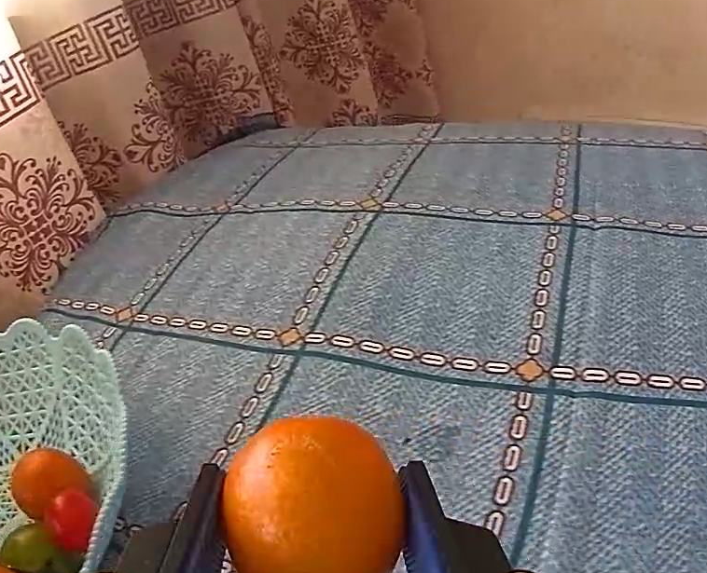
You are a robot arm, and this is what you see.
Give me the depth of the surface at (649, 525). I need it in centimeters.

approximately 18.3 centimeters

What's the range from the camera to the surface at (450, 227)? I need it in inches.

approximately 14.1 inches

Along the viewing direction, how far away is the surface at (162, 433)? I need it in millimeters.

approximately 273 millimeters

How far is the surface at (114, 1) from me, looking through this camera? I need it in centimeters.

approximately 46.5 centimeters

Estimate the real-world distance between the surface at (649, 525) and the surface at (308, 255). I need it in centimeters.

approximately 25.2 centimeters

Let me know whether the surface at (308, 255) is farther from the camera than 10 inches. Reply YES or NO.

YES

